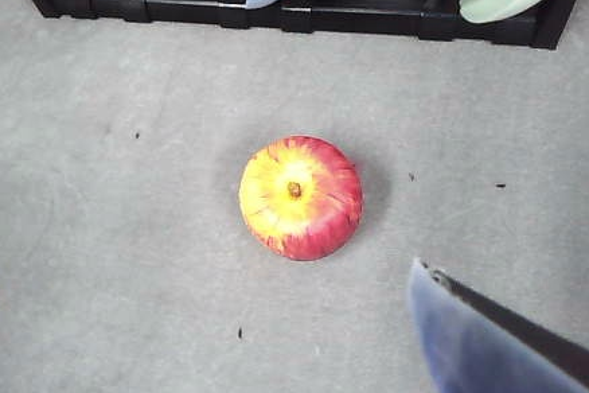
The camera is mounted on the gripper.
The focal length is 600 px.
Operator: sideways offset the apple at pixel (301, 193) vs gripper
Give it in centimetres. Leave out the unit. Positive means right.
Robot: +5
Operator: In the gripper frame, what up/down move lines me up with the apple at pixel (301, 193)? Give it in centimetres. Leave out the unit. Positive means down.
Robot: +7
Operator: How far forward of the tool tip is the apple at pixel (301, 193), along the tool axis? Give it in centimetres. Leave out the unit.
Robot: 19
